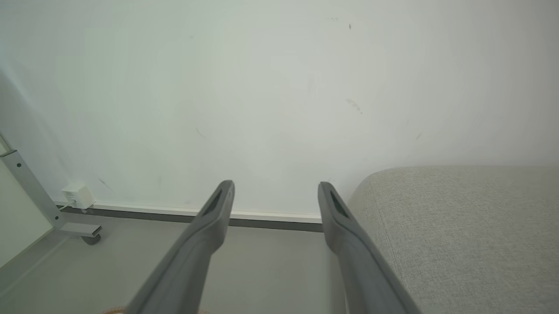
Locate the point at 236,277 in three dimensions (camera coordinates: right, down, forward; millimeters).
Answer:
(-123, 305, 621)

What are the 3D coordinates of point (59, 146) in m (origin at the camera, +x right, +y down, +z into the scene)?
(-0.801, -0.098, 0.750)

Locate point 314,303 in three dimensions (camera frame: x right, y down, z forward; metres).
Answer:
(0.094, 0.335, 0.538)

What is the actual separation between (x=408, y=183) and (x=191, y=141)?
1.876 ft

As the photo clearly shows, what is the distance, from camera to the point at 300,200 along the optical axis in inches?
27.11

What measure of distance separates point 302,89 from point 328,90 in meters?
0.061

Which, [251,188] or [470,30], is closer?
[470,30]

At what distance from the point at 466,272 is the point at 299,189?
0.470 metres

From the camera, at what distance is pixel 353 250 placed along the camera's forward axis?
72 millimetres

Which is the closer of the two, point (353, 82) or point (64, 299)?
point (353, 82)

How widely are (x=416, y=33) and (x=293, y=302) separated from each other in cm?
67.5

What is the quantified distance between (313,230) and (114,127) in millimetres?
729

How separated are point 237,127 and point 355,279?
56.8 cm

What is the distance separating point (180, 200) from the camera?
784mm

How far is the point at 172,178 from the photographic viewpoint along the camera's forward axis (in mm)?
731

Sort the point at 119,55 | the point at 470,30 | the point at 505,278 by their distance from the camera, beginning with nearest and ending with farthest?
the point at 505,278 → the point at 470,30 → the point at 119,55

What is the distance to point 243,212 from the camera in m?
0.757

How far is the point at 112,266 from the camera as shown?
685 millimetres

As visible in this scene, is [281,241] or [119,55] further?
[281,241]

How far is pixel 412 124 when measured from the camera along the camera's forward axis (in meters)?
0.507

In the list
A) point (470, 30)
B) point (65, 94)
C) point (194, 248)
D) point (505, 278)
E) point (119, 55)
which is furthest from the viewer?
point (65, 94)

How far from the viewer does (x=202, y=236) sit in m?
0.078

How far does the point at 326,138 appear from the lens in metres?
0.565
